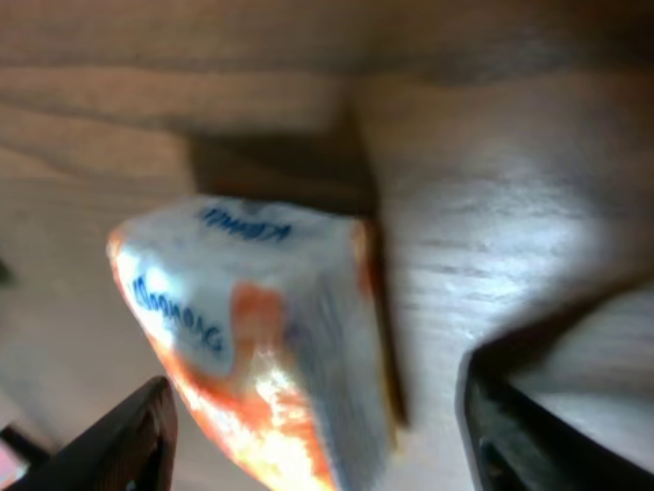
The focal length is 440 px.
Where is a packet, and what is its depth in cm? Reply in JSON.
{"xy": [243, 274], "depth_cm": 7.5}
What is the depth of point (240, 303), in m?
0.07
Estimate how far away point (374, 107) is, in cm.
7.3
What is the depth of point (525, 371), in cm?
8.6
